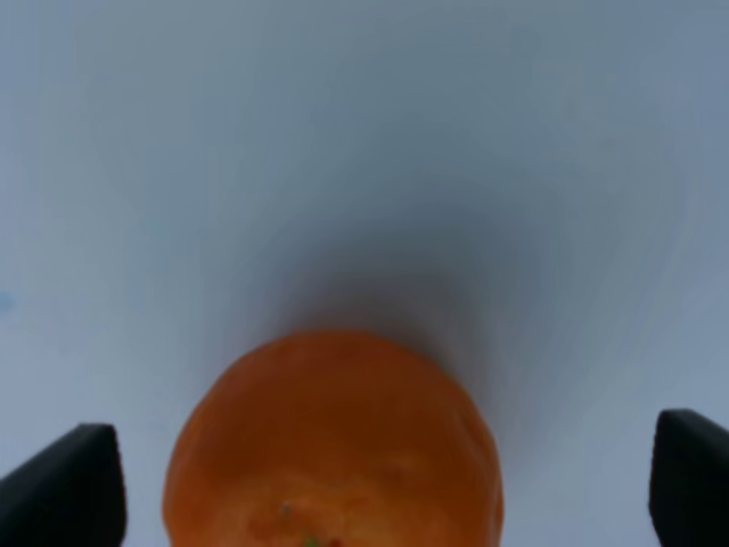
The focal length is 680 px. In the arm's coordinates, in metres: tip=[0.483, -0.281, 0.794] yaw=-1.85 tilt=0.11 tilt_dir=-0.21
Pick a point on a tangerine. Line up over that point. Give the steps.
Tangerine: at (333, 445)
Spot straight below the gripper: (387, 417)
Offset right in the image ≈ -0.010 m
Offset up in the image ≈ -0.004 m
Image right, in the arm's axes = (cos(yaw), sin(yaw)) = (cos(-1.85), sin(-1.85)) = (-0.276, -0.961)
Image up, in the arm's axes = (-sin(yaw), cos(yaw)) = (0.961, -0.276)
Move = offset right · image right + offset up · image up = -0.010 · (-0.276, -0.961) + (-0.004) · (0.961, -0.276) = (-0.001, 0.011) m
Target = tip + move = (0.483, -0.281) + (-0.001, 0.011) = (0.482, -0.270) m
Distance to move = √((-0.001)² + 0.011²) = 0.011 m
Lined up before moving (within 0.02 m)? 0.011 < 0.02, so yes
